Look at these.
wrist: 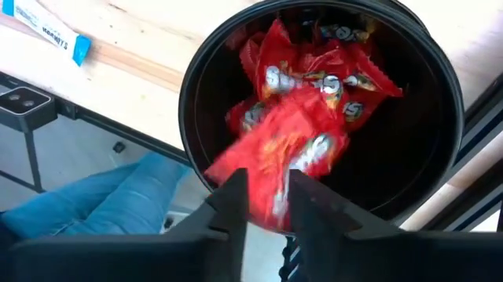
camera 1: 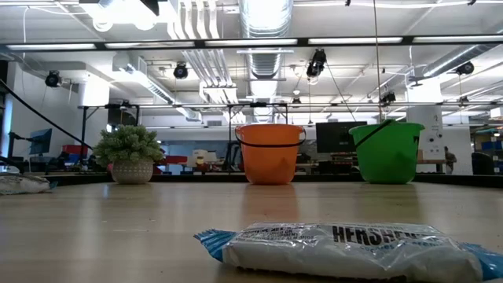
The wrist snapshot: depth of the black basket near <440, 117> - 13.2 centimetres
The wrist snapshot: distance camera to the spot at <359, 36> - 17.2 centimetres
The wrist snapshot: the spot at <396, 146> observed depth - 17.0 centimetres
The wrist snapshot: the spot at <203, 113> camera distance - 16.2 centimetres
